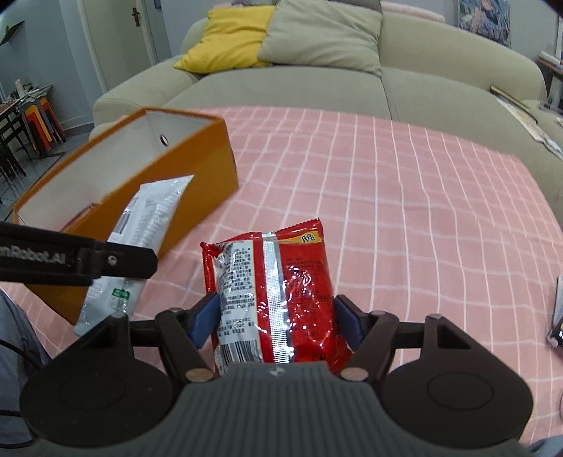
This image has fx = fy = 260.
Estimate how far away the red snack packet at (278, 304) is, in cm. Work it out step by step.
Real span ≈ 5.6 cm
Opposite edges: (221, 316), (331, 294)
Apparent span = √((331 − 221)² + (316 − 294)²) = 112 px
Distance from the camera = focal length × real span / apparent span = 260 × 5.6 / 112 = 13.0 cm
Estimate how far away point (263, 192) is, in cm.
36.5
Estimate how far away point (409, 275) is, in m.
0.26
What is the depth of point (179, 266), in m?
0.29
